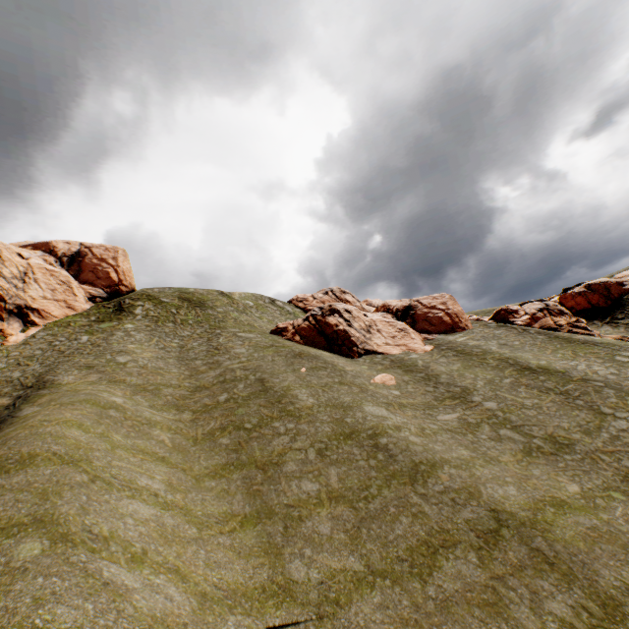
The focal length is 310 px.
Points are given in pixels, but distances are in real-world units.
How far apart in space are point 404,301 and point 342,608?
37.4m

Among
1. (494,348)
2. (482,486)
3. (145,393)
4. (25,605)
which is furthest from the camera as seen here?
(494,348)

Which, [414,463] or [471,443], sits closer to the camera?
[414,463]

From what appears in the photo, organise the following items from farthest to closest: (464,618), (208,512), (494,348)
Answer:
(494,348)
(208,512)
(464,618)

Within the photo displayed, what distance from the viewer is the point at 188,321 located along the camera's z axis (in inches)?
1565

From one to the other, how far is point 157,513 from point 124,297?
3944 centimetres

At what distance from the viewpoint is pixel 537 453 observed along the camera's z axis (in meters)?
17.4

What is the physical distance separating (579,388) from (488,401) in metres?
6.51

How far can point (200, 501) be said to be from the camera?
1318 centimetres

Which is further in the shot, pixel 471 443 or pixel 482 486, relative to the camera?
pixel 471 443

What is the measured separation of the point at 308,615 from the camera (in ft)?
30.7

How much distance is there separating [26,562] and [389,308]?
3979 centimetres

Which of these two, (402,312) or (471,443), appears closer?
(471,443)

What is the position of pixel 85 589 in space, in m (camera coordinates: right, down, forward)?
(-5.34, 6.39, 7.32)

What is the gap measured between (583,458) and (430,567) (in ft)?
38.7

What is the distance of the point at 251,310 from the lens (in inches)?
1998

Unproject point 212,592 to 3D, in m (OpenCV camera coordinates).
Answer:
(-3.00, 8.20, 9.29)

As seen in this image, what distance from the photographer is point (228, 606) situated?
9.05m

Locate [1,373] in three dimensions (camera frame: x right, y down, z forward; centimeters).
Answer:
(-2474, 470, 2486)

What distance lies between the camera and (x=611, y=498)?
46.4 ft

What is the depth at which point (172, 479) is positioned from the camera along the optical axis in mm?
13906

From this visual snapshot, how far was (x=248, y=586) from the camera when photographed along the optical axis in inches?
393

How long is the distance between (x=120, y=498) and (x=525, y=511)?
52.1 feet
